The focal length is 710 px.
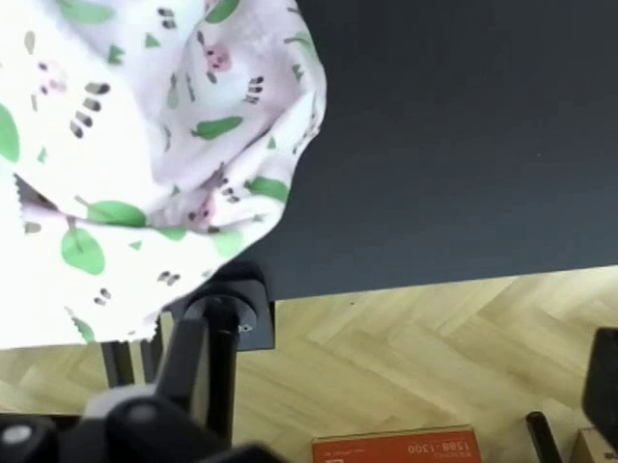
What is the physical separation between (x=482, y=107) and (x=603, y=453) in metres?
1.605

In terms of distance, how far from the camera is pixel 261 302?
1.723 ft

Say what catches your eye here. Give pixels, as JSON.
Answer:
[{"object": "cloth", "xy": [139, 110]}]

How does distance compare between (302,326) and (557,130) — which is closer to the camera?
(557,130)

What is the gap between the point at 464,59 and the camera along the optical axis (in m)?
0.440

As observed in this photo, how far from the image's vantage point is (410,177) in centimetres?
48.7

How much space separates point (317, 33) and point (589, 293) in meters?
1.306

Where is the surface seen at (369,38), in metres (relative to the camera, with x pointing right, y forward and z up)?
(0.035, 0.428, 0.114)

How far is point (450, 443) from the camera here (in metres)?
1.799

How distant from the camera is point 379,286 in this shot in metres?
0.542

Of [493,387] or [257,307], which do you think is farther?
[493,387]

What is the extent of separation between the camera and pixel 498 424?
181.7 cm

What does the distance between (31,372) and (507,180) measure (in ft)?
4.893

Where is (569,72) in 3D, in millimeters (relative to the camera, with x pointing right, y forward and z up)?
(158, 450, 97)

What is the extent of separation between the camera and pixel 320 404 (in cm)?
175.1

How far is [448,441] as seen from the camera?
5.917 ft

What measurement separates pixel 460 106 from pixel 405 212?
0.085 meters

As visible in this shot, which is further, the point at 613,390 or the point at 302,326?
the point at 302,326
